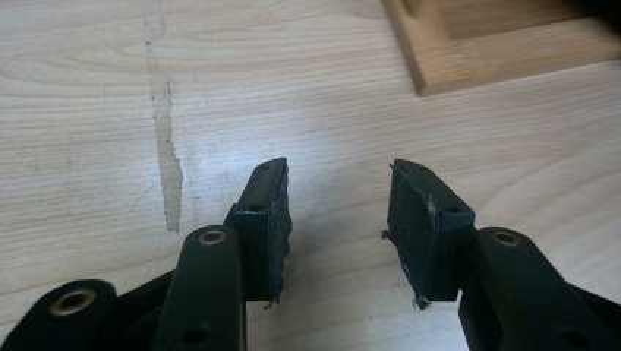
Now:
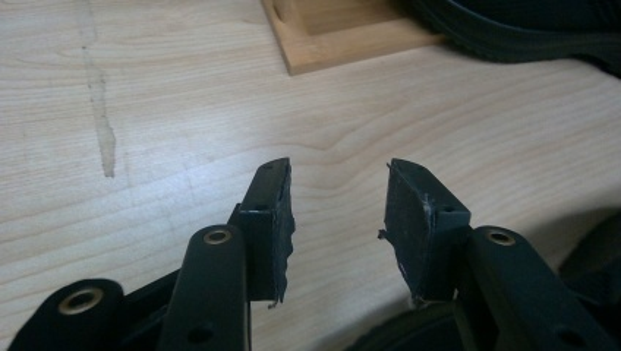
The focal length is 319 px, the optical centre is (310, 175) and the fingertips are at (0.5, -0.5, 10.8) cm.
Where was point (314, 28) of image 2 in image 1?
[457, 28]
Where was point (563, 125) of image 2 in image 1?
out of view
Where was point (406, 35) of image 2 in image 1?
[589, 44]
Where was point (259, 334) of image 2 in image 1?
out of view
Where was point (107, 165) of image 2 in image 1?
[171, 213]
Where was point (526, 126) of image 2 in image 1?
out of view
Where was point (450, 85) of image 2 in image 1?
out of view
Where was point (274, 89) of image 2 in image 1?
[398, 115]
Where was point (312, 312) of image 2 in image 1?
out of view
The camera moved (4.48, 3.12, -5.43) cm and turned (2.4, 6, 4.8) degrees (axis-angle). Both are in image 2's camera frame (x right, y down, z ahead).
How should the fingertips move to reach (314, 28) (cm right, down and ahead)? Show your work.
In image 1: (457, 28)
Lens distortion: small
Corrected for the turn = (457, 28) rotated by (-2.4, -6, -4.8) degrees = (405, 40)
Parallax in x = 405 - 314 = 91 px
Pixels from centre = 405 - 310 = 95 px
Depth = (focal length * move right - pixels from centre * move ahead) / parallax = (319 * 4.48 - 95 * (-5.43)) / 91 = (1429.12 - (-515.85)) / 91 = 1944.97 / 91 = 21.4 cm
Right of the camera ~ 0.2 cm
Down from the camera ~ -10.0 cm
From the fingertips = (right, down, depth) - fingertips = (0.2, -10.0, 21.4) - (0.5, -0.5, 10.8) = (-0.3, -9.5, 10.6) cm
Between the fingers? no
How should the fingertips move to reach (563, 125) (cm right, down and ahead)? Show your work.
In image 1: out of view, so can't triangulate
Estimated depth ~ 21.7 cm
Right of the camera ~ 17.4 cm
Down from the camera ~ -3.5 cm
From the fingertips = (right, down, depth) - fingertips = (17.4, -3.5, 21.7) - (0.5, -0.5, 10.8) = (16.9, -3.0, 10.9) cm
Between the fingers? no
